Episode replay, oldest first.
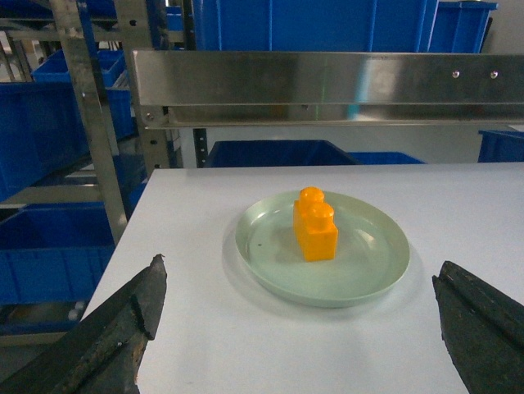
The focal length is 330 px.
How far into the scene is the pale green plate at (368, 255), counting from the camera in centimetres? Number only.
34.9

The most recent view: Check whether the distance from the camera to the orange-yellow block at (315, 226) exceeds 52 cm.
No.

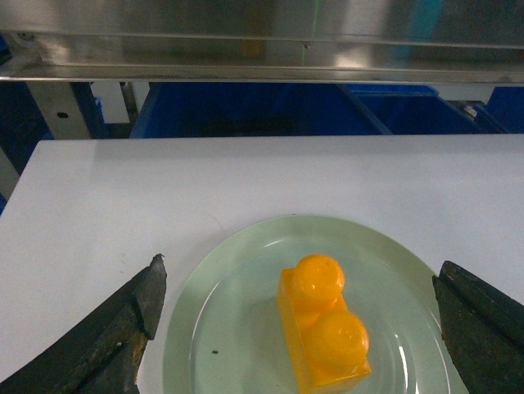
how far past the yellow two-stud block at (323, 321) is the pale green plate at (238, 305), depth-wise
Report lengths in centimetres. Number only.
5.6

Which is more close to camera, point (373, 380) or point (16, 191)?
point (373, 380)

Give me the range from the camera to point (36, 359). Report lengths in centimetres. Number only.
6.6

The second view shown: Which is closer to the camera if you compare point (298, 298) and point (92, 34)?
point (298, 298)

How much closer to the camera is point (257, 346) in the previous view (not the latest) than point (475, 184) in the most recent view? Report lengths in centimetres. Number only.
6.5

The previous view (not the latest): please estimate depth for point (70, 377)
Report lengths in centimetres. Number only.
6.2

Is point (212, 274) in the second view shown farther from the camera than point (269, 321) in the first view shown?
No.

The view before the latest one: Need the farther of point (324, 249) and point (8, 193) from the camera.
point (8, 193)

